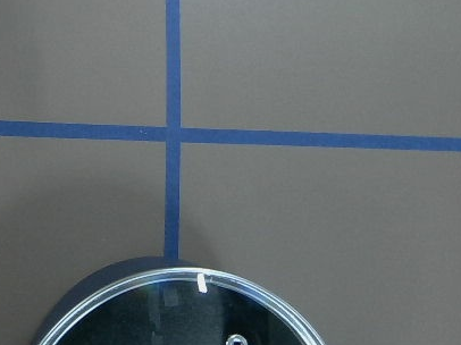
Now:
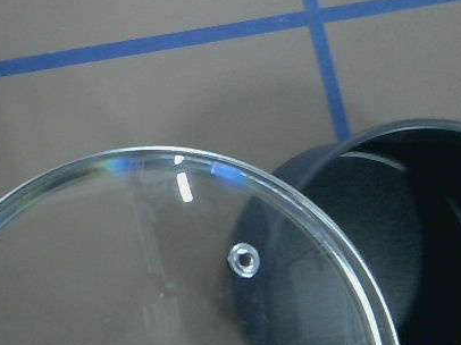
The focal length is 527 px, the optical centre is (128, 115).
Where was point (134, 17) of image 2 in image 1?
[2, 99]
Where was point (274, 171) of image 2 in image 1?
[96, 274]
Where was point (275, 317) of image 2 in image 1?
out of view
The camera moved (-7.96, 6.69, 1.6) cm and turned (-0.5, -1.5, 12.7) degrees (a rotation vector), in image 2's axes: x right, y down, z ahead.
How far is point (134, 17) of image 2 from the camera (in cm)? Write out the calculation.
Match in image 1: (2, 99)
Lens distortion: small
Corrected for the turn = (2, 99) rotated by (0.5, 1.5, -12.7) degrees = (15, 121)
Shift in x = 15 - 134 = -119 px
Pixels from centre = 15 - 128 = -113 px
Depth = (focal length * move right - pixels from centre * move ahead) / shift = (527 * (-7.96) - (-113) * 1.6) / (-119) = (-4194.92 - (-180.8)) / (-119) = -4014.12 / (-119) = 33.7 cm
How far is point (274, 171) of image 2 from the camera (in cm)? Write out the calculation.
Match in image 1: (96, 274)
Lens distortion: small
Corrected for the turn = (96, 274) rotated by (0.5, 1.5, -12.7) degrees = (145, 271)
Shift in x = 145 - 274 = -129 px
Pixels from centre = 145 - 128 = 17 px
Depth = (focal length * move right - pixels from centre * move ahead) / shift = (527 * (-7.96) - 17 * 1.6) / (-129) = (-4194.92 - 27.2) / (-129) = -4222.12 / (-129) = 32.7 cm
